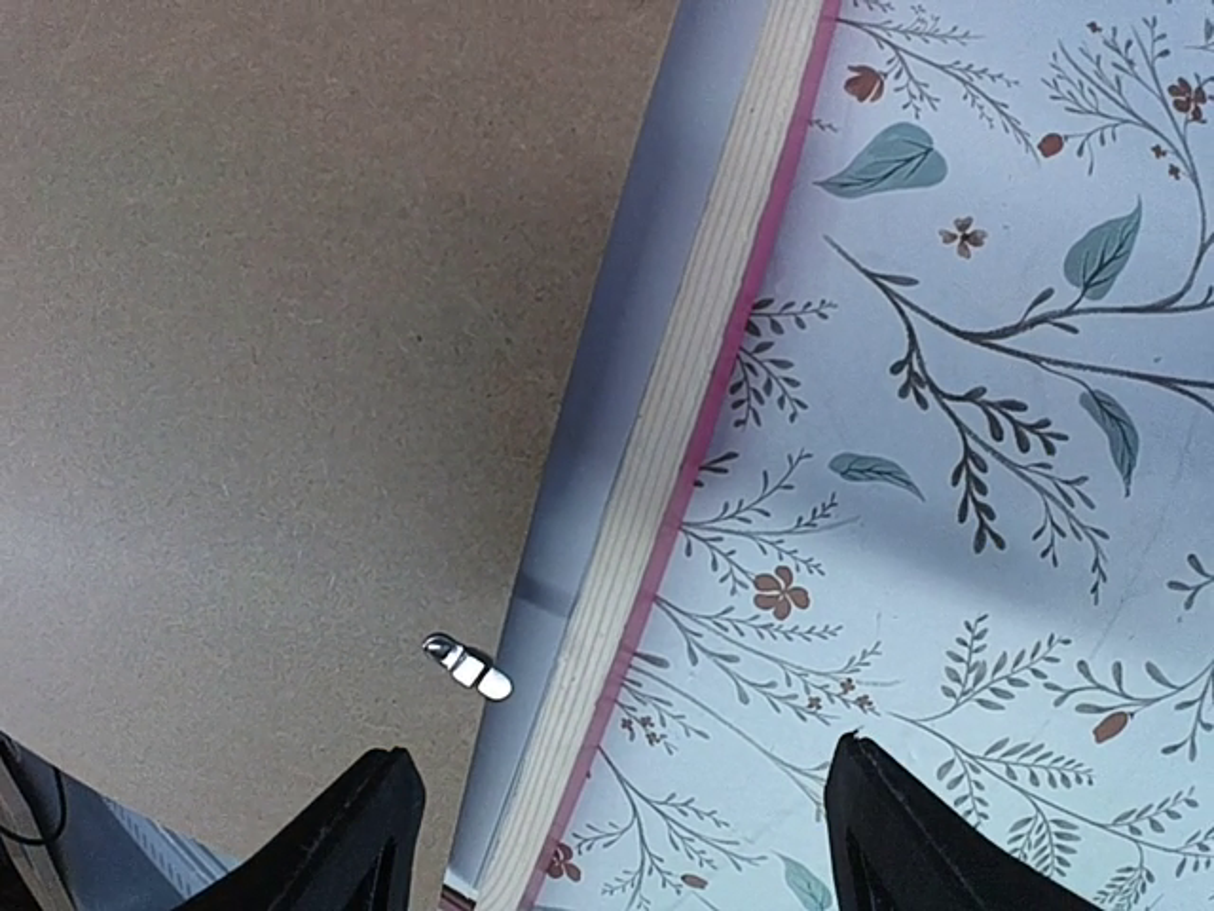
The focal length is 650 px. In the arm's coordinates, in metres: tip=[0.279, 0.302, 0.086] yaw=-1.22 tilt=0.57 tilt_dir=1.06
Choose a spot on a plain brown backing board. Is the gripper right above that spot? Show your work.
Plain brown backing board: at (306, 228)
Spot straight below the gripper: (731, 642)
Gap right in the image ≈ -0.077 m
Gap up in the image ≈ 0.104 m
Image right, in the arm's axes = (cos(yaw), sin(yaw)) = (cos(-1.22), sin(-1.22)) = (0.344, -0.939)
Image up, in the arm's axes = (-sin(yaw), cos(yaw)) = (0.939, 0.344)
Move = gap right × image right + gap up × image up = -0.077 × (0.344, -0.939) + 0.104 × (0.939, 0.344) = (0.071, 0.108) m
New position = tip + move = (0.279, 0.302) + (0.071, 0.108) = (0.350, 0.410) m
Length of the move = √(0.071² + 0.108²) = 0.129 m
Lined up (within 0.02 m)? 0.129 ≥ 0.02, so no
